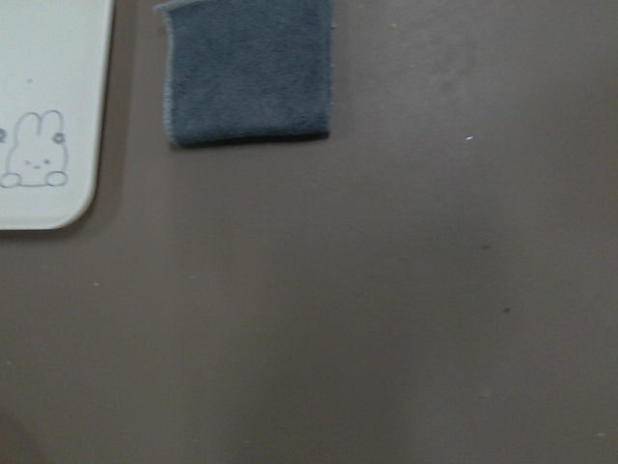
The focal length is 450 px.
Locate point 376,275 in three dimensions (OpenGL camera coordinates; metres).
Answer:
(0.045, -0.031, -0.304)

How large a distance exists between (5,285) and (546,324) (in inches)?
15.48

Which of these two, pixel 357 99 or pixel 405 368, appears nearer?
pixel 405 368

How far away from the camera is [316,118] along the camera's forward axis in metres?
0.319

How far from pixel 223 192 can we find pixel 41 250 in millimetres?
152

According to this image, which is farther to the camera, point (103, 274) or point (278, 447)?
point (103, 274)

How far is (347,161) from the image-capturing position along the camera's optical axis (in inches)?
12.61

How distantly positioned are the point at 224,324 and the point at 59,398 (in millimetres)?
137

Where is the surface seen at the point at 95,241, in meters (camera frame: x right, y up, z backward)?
(-0.164, -0.008, -0.341)

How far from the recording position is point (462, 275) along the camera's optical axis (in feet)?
0.971

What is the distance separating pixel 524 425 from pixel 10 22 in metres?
0.506

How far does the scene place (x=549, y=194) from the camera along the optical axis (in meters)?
0.296

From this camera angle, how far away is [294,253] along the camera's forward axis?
316mm

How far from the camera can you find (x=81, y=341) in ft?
1.085

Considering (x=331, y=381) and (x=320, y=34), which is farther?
(x=320, y=34)

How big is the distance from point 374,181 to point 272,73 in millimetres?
111

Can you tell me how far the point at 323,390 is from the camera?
297 millimetres

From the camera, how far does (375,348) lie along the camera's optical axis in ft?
0.972

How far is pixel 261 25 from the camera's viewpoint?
341 millimetres

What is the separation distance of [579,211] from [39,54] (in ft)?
1.422

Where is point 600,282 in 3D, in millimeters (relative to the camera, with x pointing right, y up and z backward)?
(184, -33, -283)
